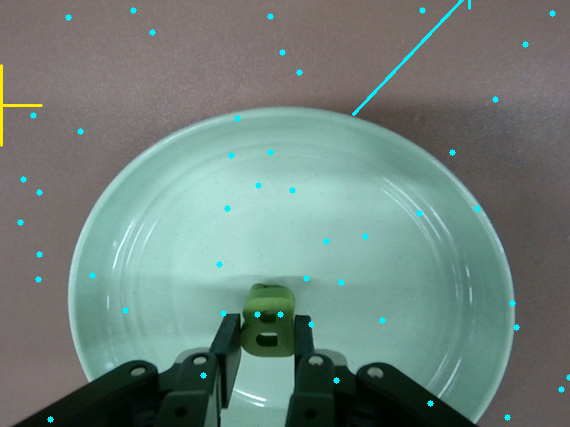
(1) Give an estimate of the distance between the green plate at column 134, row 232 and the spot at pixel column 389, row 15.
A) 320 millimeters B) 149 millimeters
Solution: B
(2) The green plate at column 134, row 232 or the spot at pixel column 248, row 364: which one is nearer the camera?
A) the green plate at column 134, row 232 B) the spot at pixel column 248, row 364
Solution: A
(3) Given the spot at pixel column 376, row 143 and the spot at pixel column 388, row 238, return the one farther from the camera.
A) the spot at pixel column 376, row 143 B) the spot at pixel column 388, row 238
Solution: B
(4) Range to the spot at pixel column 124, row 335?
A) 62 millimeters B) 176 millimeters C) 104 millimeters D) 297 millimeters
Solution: B
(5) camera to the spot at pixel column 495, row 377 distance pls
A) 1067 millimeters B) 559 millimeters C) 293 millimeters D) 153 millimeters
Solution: D
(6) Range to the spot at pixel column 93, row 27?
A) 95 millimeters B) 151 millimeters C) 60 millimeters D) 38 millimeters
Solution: B
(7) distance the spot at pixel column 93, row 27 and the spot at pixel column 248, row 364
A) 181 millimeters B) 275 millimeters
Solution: A
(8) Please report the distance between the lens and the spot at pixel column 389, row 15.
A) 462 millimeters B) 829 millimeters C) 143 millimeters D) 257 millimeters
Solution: C
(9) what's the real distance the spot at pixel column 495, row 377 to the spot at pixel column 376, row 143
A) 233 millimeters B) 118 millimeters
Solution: B
